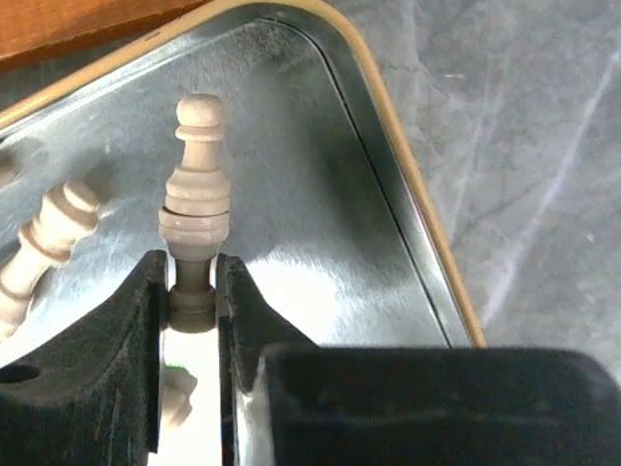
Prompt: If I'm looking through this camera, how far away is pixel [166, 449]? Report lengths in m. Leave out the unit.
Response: 0.178

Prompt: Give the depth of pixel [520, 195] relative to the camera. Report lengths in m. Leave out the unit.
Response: 0.172

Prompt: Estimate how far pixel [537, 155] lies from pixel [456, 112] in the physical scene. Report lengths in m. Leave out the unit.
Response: 0.026

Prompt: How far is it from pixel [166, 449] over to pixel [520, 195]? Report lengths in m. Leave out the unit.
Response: 0.128

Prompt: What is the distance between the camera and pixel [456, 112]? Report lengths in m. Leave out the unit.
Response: 0.164

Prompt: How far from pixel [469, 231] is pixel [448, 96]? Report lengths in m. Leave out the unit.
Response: 0.038

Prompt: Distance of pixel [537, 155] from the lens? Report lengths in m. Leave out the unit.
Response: 0.169

